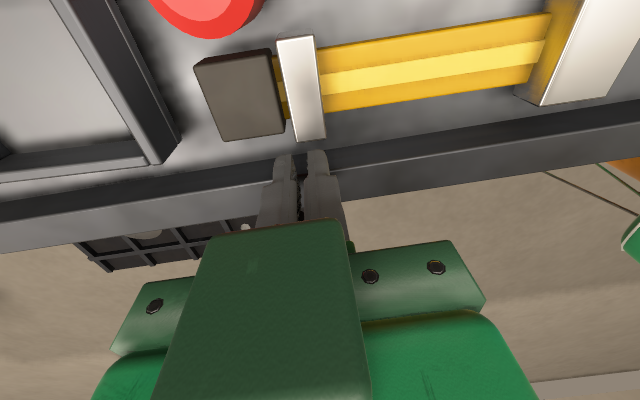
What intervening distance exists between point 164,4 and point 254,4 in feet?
0.108

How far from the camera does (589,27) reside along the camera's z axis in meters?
0.125

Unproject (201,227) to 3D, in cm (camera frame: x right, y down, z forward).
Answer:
(-62.3, 14.4, 131.5)

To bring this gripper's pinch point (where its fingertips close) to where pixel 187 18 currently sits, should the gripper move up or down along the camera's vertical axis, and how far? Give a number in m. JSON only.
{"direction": "up", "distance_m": 0.051}

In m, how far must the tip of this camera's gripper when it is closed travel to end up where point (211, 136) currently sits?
0.073

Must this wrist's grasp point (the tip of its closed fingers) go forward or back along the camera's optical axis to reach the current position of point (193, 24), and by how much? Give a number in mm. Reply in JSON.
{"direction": "back", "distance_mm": 60}

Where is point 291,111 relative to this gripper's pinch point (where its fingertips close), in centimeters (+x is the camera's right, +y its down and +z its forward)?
(-0.6, -3.2, -1.5)

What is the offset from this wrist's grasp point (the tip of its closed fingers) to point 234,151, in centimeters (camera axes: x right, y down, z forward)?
(-5.3, -1.8, 2.7)

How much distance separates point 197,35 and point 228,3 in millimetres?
20

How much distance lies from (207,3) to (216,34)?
11mm

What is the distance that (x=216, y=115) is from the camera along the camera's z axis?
0.474 ft

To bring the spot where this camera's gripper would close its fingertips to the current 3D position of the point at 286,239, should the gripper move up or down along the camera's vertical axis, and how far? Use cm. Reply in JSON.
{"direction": "down", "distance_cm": 2.6}

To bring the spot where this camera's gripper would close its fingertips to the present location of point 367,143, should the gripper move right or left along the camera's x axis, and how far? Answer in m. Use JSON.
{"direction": "right", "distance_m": 0.045}

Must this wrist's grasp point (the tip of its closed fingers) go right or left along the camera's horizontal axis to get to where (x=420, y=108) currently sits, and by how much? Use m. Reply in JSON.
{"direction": "right", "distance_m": 0.079}

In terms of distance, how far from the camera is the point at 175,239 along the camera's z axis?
4.459ft

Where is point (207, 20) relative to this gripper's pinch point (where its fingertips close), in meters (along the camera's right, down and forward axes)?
(-0.033, -0.051, -0.061)

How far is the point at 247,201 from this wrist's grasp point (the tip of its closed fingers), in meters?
0.049

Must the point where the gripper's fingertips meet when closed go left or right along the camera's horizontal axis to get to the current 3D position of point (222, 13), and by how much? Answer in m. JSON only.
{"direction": "left", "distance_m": 0.027}

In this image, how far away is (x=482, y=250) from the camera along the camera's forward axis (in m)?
1.702

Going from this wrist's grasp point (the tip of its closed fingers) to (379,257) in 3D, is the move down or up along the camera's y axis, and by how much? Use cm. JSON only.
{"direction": "down", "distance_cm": 3.5}
